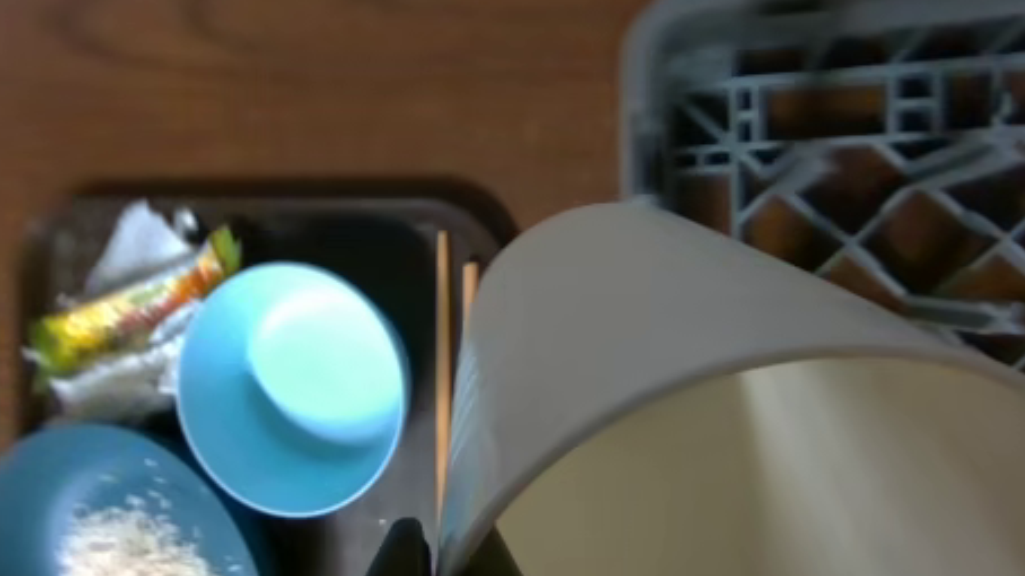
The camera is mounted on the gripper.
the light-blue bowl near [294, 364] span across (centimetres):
12
